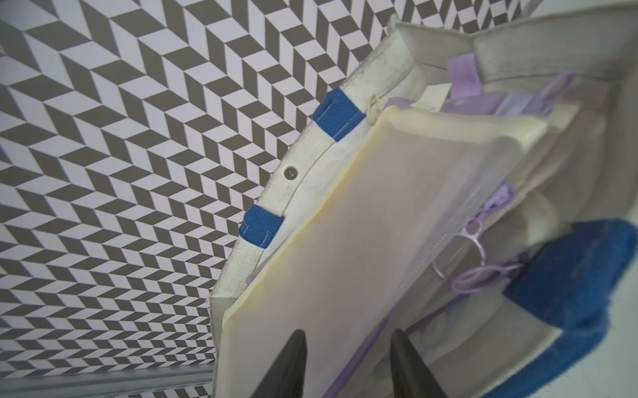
> Give me the range from the camera to the surface at (186,255). Roughly is fine.
It's roughly 15 in from the lens.
> What's the camera depth reading for the surface at (220,184)? Roughly is fine.
Depth: 14 in.
> dist the surface at (387,77) to the surface at (365,40)? Roughly is fine.
The distance is about 7 in.
> What is the distance between the camera and the surface at (315,67)? Roughly is fine.
The depth is 12 in.
> Please compare the surface at (502,47) and the surface at (387,77) and say which is nearer to the camera.
The surface at (502,47).
